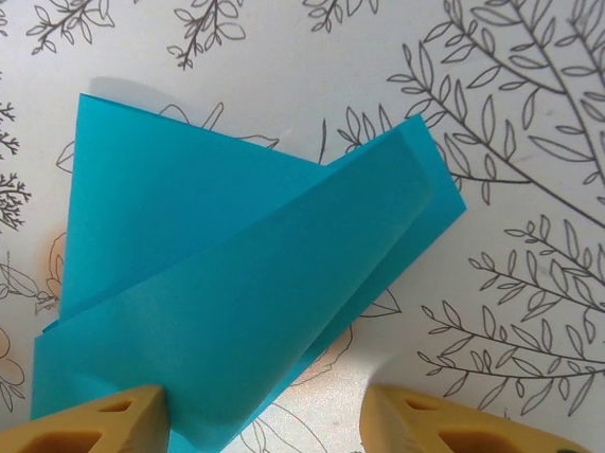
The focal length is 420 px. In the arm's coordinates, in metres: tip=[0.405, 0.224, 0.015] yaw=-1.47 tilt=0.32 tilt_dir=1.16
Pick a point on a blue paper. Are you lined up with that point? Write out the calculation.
Blue paper: at (225, 254)
Going straight down, the gripper lands at: (269, 404)
Offset right in the image ~ -0.009 m
Offset up in the image ~ 0.035 m
Image right, in the arm's axes = (cos(yaw), sin(yaw)) = (cos(-1.47), sin(-1.47)) = (0.101, -0.995)
Image up, in the arm's axes = (-sin(yaw), cos(yaw)) = (0.995, 0.101)
Move = offset right * image right + offset up * image up = -0.009 * (0.101, -0.995) + 0.035 * (0.995, 0.101) = (0.034, 0.012) m
Goal = tip + move = (0.405, 0.224) + (0.034, 0.012) = (0.439, 0.236) m
Distance to move = sqrt(0.034**2 + 0.012**2) = 0.036 m
Lined up (within 0.02 m)? 0.036 >= 0.02, so no
